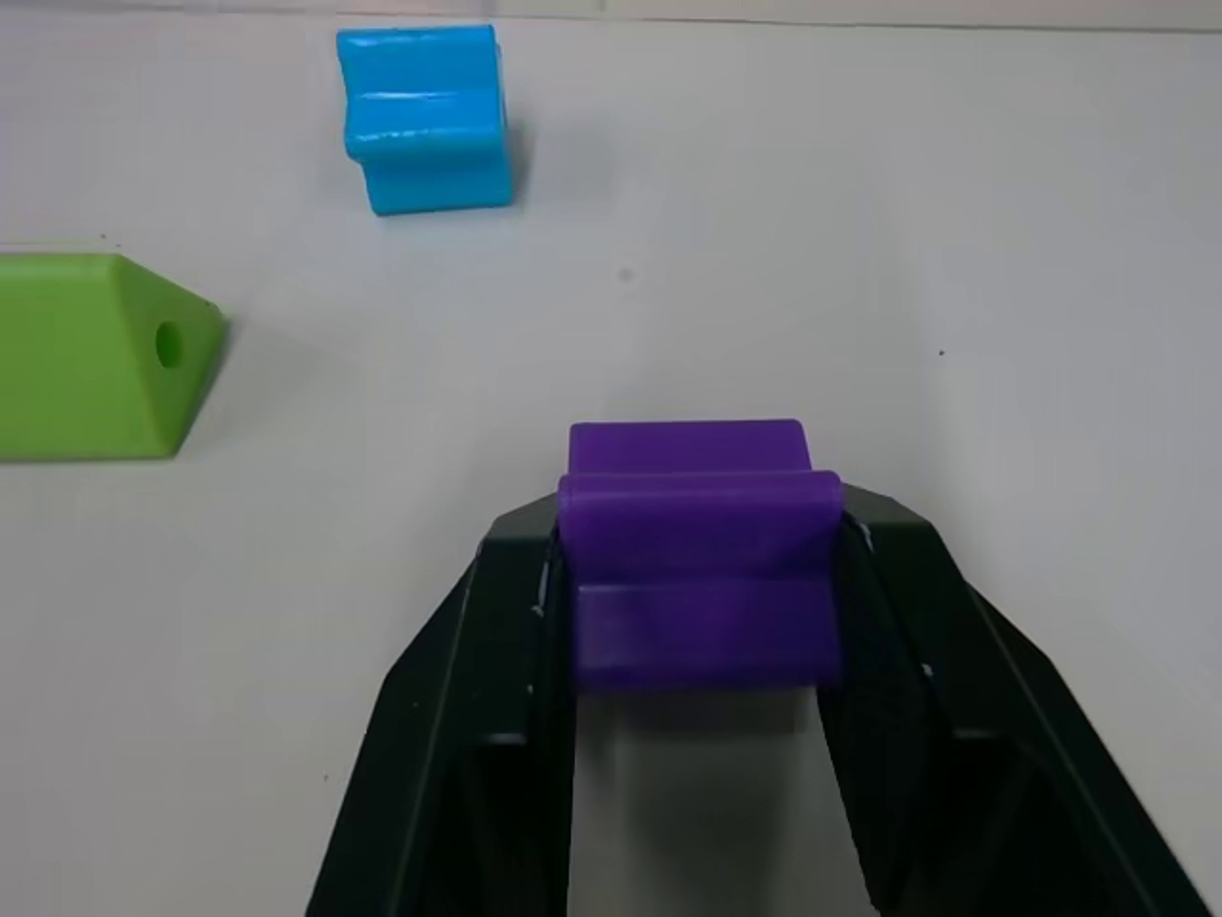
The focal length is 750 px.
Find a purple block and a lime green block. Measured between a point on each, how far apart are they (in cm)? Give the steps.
Purple block: at (697, 526), depth ≈ 7.8 cm
Lime green block: at (107, 348), depth ≈ 11.0 cm
Offset in the image plane ≈ 8.8 cm
Depth offset = 11.0 - 7.8 = 3.2 cm
Total distance = √(offset in the image plane² + depth offset²) = √(8.8² + 3.2²) = 9.4 cm
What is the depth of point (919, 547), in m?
0.072
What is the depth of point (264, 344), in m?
0.133
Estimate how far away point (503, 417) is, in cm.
12.2
